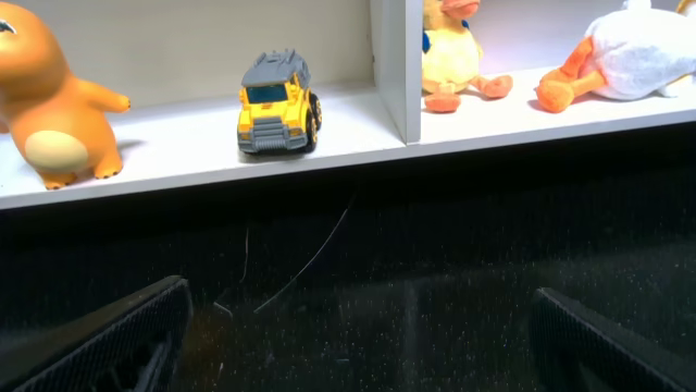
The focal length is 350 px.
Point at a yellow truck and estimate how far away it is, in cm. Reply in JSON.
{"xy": [278, 125], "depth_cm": 27.7}
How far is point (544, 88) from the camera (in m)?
0.317
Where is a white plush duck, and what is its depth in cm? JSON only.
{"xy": [632, 60], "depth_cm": 29.5}
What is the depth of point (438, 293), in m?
0.279
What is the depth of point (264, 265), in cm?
32.5
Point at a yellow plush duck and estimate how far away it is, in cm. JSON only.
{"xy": [452, 52], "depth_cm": 34.0}
